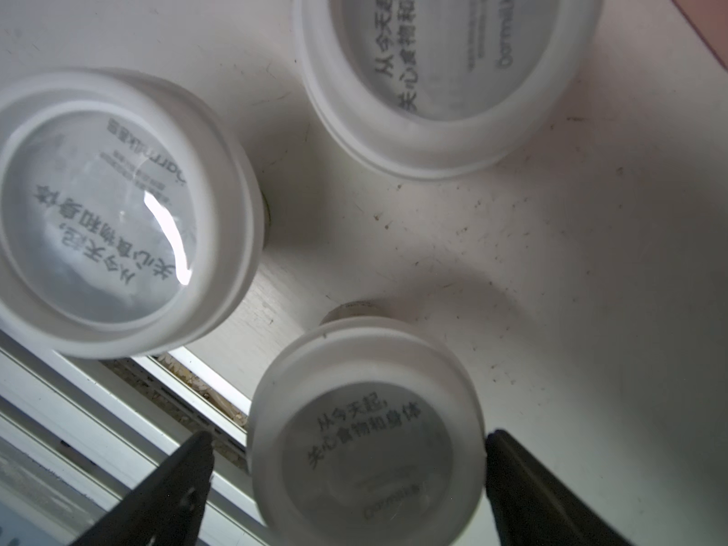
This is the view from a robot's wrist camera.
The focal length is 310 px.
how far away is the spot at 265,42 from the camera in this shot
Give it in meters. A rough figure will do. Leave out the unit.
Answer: 0.13
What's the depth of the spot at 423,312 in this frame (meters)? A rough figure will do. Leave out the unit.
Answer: 0.16
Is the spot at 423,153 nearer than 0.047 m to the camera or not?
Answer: No
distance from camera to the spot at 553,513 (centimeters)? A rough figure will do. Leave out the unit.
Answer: 7
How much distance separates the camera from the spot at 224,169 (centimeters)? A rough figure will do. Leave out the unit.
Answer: 7
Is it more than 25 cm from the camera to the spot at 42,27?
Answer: No
